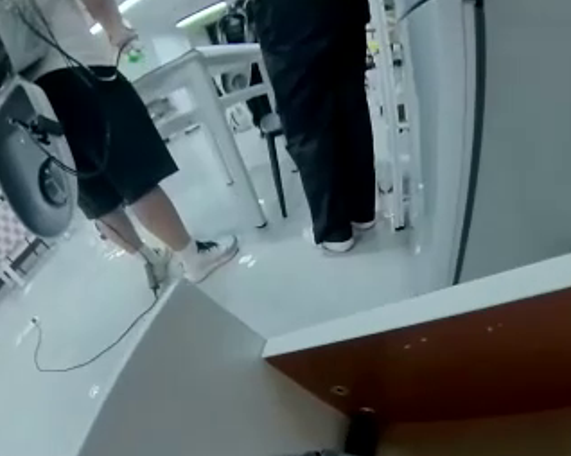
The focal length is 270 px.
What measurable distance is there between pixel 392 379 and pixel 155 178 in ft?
3.31

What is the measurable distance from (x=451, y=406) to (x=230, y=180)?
202.9cm

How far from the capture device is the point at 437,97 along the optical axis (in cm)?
37.0

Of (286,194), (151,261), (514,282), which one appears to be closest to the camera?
(514,282)

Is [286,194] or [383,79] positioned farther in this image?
[286,194]

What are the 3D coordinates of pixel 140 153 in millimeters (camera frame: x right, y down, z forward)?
(-475, -265, 902)

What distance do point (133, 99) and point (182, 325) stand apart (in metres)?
1.01

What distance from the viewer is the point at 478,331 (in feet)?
0.24

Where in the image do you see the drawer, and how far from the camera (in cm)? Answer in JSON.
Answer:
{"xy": [561, 338], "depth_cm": 6.0}

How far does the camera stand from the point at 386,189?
42.38 inches

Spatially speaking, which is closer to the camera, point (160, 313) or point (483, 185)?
point (160, 313)

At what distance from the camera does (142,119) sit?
90.3 cm

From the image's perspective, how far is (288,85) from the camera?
81.7cm

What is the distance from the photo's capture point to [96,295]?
4.459 feet

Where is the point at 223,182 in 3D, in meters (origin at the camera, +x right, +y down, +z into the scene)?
(-0.456, -0.346, 2.094)

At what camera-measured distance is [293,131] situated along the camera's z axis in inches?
34.96

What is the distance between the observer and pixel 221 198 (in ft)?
6.03

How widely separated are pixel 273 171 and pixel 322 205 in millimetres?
396
